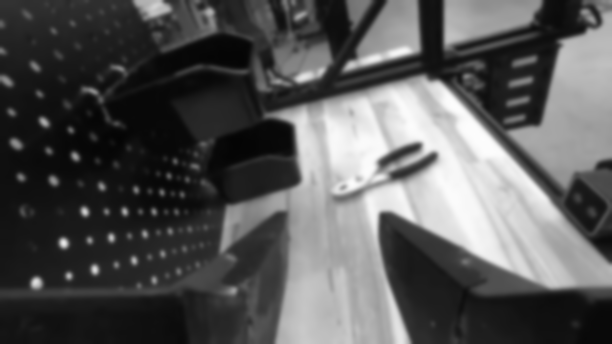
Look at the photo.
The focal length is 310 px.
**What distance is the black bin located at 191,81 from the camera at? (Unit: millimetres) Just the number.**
215

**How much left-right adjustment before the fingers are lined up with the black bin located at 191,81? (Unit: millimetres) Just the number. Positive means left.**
+92

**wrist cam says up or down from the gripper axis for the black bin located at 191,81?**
up

